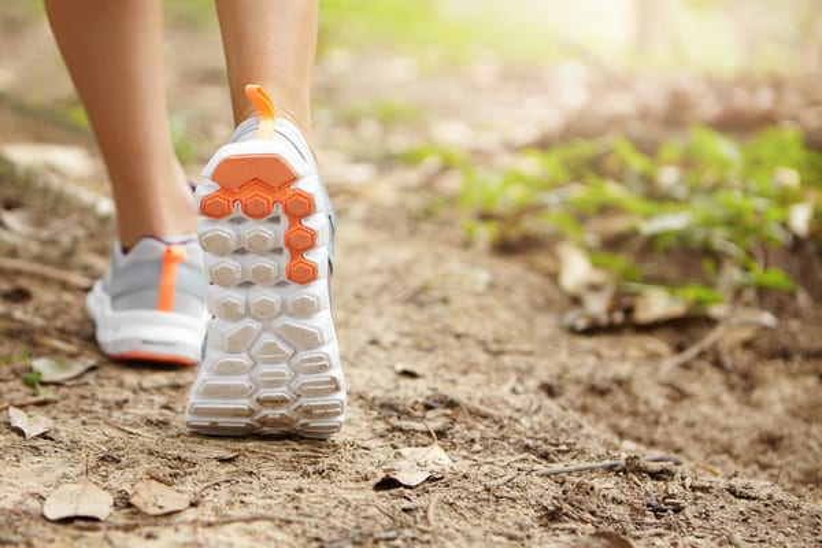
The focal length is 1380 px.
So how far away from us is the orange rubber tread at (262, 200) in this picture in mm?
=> about 849 mm
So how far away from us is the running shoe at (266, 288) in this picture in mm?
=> about 874 mm
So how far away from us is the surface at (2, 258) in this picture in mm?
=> about 1248 mm
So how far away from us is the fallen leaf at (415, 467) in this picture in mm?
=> about 903 mm
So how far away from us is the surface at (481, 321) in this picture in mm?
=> about 1244 mm
